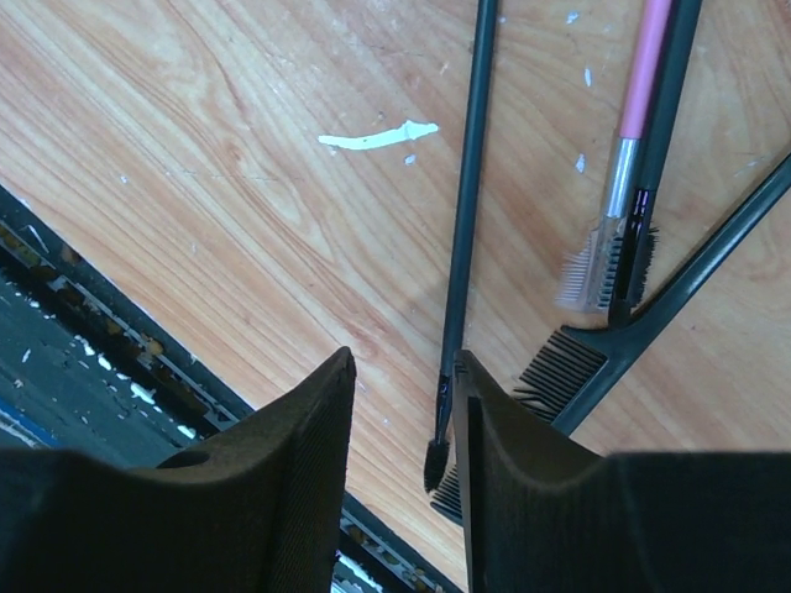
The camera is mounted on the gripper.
1. To get rid of the tail comb @ (748,210) with a single half-width crop, which side should I cut away, right or left?
Right.
2. Suppose the image is a map with north at the bottom. Is the thin black brush @ (466,210) north of the pink brush @ (639,87)?
Yes.
3. From the camera's viewpoint, on which side of the thin black brush @ (466,210) is the tail comb @ (748,210) located: left or right?
Right.
4. If the photo is flipped horizontally, on which side of the thin black brush @ (466,210) would the pink brush @ (639,87) appear: left or right?
Left.
